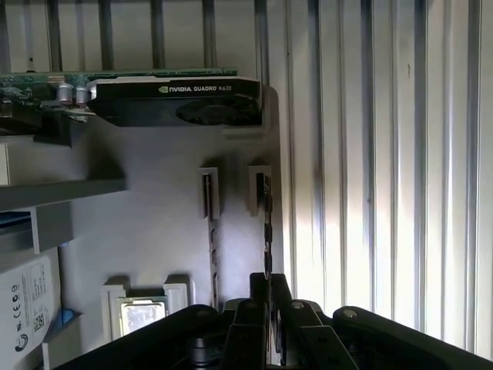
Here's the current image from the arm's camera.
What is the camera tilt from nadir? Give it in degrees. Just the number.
4
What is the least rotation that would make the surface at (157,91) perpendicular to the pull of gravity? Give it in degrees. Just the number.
7
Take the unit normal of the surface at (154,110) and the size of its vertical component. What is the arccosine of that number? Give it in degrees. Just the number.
83
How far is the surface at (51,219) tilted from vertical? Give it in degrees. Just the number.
2
